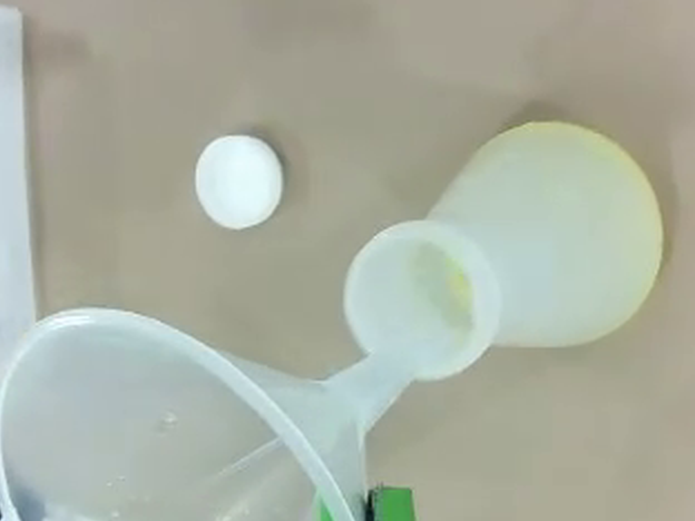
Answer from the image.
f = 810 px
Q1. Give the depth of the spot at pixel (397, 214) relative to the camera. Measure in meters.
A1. 0.419m

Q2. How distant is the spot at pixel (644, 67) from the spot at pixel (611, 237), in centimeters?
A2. 9.3cm

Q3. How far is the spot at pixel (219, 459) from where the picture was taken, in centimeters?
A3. 16.8cm

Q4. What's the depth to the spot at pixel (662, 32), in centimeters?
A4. 33.7cm

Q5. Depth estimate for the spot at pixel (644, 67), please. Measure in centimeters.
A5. 34.5cm

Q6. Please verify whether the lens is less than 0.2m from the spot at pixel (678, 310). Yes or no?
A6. No

